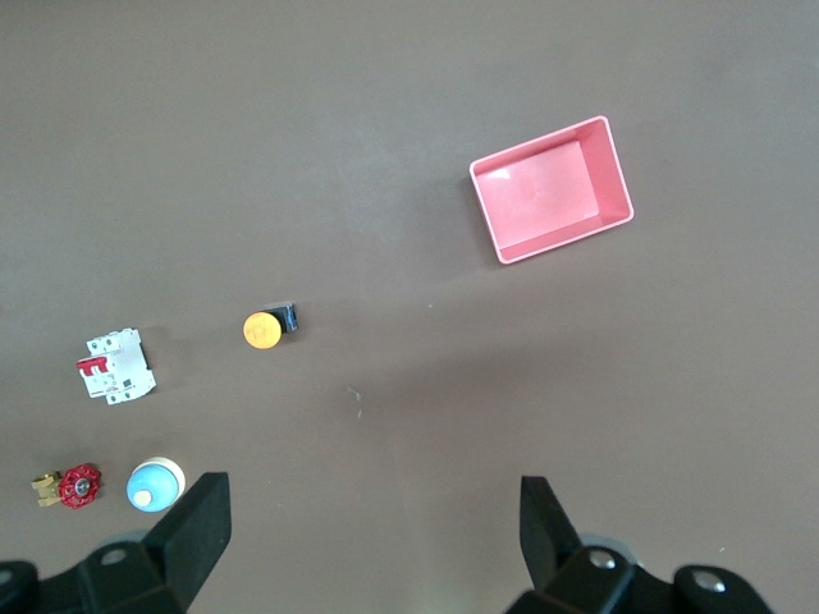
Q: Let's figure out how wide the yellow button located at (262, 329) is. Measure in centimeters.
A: 3.8 cm
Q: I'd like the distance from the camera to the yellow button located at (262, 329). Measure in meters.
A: 0.512 m
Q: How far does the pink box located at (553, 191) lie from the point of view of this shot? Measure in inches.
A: 22.1 in
